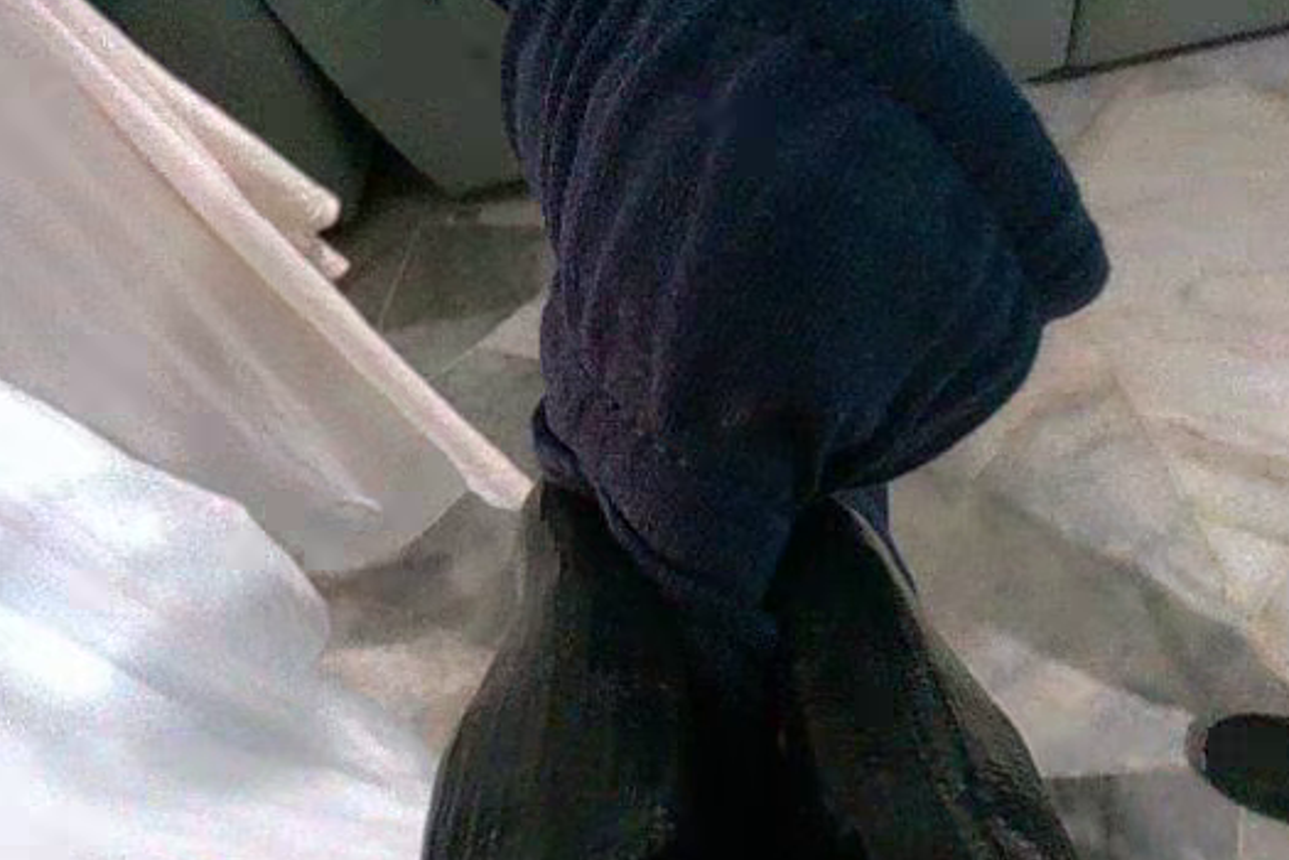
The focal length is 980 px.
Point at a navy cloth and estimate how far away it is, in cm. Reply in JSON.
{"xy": [823, 232], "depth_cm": 6.4}
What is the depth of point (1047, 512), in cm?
83.1
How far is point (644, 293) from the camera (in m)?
0.068
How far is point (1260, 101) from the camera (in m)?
0.974
